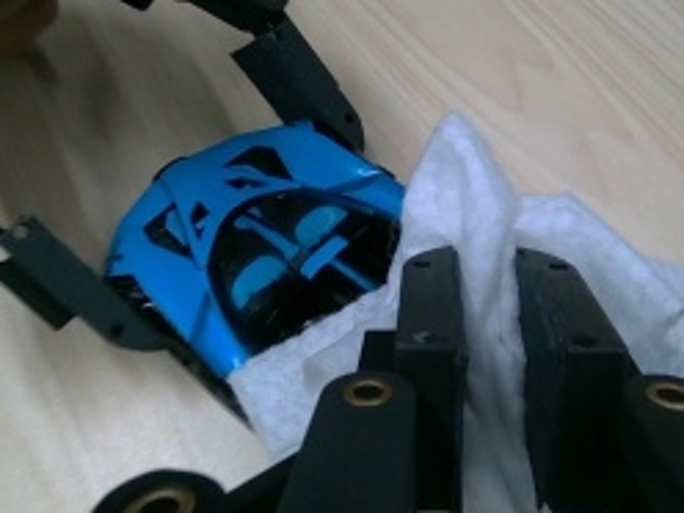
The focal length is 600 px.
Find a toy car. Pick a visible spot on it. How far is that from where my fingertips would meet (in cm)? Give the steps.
Where the fingertips would meet: at (470, 299), depth ≈ 11.2 cm
Toy car: at (260, 230), depth ≈ 13.7 cm
Ahead = object depth − fingertip depth = 13.7 − 11.2 = 2.5 cm
Right of the fingertips ≈ -4.6 cm
Down from the fingertips ≈ -1.4 cm
Straight-line distance = √(ahead² + right² + down²) = √(2.5² + (-4.6)² + (-1.4)²) = 5.4 cm
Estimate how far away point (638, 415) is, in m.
0.064
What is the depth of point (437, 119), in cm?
18.8
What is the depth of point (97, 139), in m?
0.180
